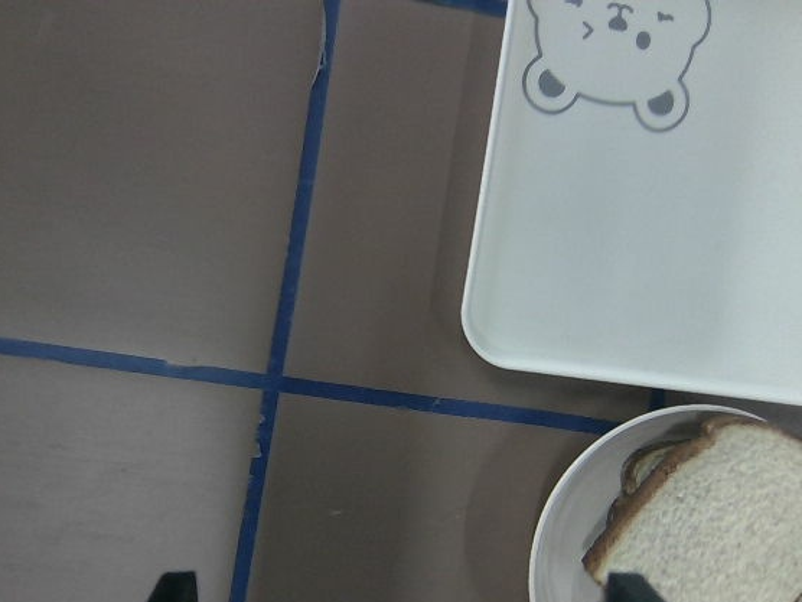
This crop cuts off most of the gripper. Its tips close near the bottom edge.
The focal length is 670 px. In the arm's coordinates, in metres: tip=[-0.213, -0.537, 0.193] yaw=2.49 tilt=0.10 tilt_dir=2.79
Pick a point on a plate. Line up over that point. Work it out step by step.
Plate: pixel (636, 259)
Going straight down, the gripper lands at: (333, 430)
Error right in the image ≈ 0.166 m
Error up in the image ≈ 0.089 m
Image right, in the arm's axes = (cos(yaw), sin(yaw)) = (cos(2.49), sin(2.49)) = (-0.795, 0.606)
Image up, in the arm's axes = (-sin(yaw), cos(yaw)) = (-0.606, -0.795)
Move = error right · image right + error up · image up = 0.166 · (-0.795, 0.606) + 0.089 · (-0.606, -0.795) = (-0.186, 0.030) m
Goal = tip + move = (-0.213, -0.537) + (-0.186, 0.030) = (-0.399, -0.507) m
Distance to move = √((-0.186)² + 0.030²) = 0.188 m
Already lined up (within 0.02 m)? 0.188 ≥ 0.02, so no
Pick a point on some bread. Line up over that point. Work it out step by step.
Bread: pixel (710, 523)
Going straight down, the gripper lands at: (333, 430)
Error right in the image ≈ 0.195 m
Error up in the image ≈ -0.049 m
Image right, in the arm's axes = (cos(yaw), sin(yaw)) = (cos(2.49), sin(2.49)) = (-0.795, 0.606)
Image up, in the arm's axes = (-sin(yaw), cos(yaw)) = (-0.606, -0.795)
Move = error right · image right + error up · image up = 0.195 · (-0.795, 0.606) + (-0.049) · (-0.606, -0.795) = (-0.125, 0.157) m
Goal = tip + move = (-0.213, -0.537) + (-0.125, 0.157) = (-0.338, -0.380) m
Distance to move = √((-0.125)² + 0.157²) = 0.201 m
Already lined up (within 0.02 m)? 0.201 ≥ 0.02, so no
